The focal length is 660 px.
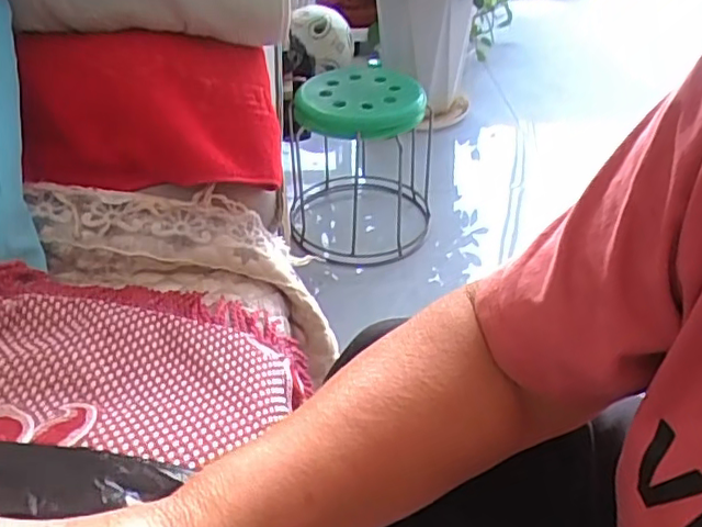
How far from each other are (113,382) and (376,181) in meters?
1.070

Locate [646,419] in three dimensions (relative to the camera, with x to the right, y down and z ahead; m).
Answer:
(0.132, 0.070, 0.294)

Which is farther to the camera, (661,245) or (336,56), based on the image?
(336,56)

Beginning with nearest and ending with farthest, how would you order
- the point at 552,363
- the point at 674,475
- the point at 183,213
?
the point at 674,475 → the point at 552,363 → the point at 183,213

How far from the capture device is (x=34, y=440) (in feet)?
1.258

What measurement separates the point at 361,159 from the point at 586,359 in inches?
43.03

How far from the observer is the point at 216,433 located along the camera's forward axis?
405 mm

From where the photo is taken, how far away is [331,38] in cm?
181.9

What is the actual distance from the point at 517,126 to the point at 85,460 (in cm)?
204.6

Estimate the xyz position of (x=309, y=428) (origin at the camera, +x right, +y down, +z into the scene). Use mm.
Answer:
(-18, 73, 291)

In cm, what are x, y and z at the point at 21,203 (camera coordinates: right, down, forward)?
(-25.1, -4.6, 50.4)

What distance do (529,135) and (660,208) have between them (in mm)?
2041

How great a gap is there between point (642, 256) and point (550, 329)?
6.0cm

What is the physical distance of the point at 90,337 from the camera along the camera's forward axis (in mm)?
451

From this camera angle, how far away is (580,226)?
30.4cm

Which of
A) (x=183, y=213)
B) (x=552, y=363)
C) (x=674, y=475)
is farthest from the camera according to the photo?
(x=183, y=213)

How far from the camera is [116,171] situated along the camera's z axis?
55.8 centimetres

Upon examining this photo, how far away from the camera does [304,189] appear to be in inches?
56.71

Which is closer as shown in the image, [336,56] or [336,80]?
[336,80]

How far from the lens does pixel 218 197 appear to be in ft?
1.724

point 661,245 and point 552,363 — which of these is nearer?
point 661,245

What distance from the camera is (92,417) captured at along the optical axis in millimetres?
401

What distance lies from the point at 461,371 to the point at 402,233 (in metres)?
1.035
